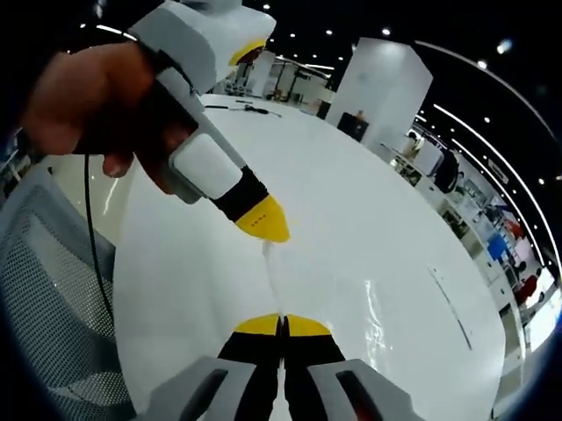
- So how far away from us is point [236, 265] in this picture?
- Approx. 21.5cm.
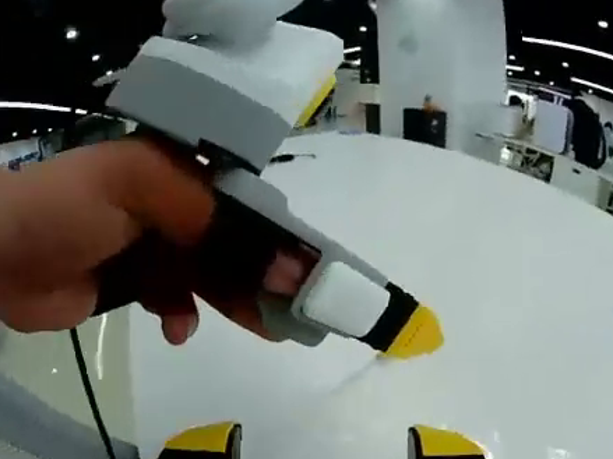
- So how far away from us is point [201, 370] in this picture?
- Approx. 24.8cm.
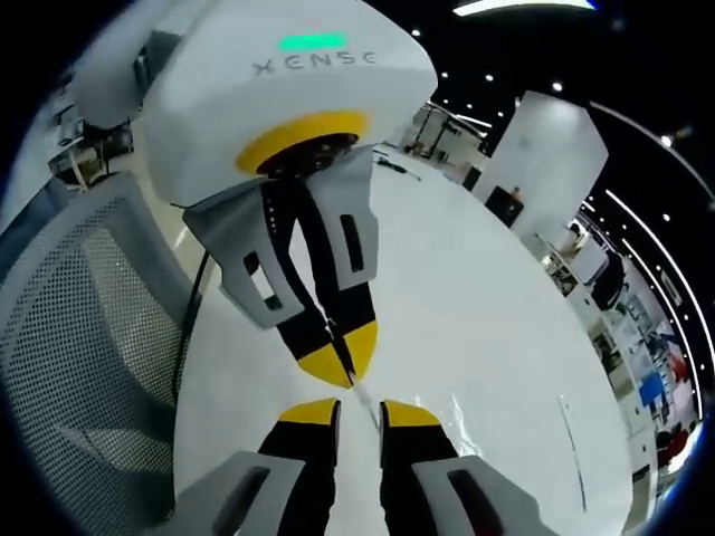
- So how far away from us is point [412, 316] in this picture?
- Approx. 31.5cm.
